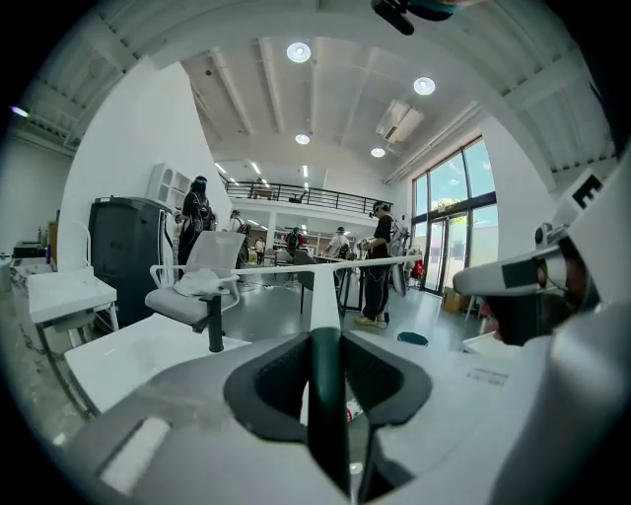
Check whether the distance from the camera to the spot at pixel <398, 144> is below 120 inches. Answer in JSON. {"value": false}
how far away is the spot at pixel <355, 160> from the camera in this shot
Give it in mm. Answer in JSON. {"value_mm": 5626}
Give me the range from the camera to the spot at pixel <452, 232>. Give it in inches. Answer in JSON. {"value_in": 130.0}
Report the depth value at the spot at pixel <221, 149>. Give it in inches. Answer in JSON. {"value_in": 199.0}
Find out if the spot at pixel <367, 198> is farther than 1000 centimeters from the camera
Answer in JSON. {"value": false}
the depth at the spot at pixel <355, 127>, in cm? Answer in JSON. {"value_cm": 428.2}
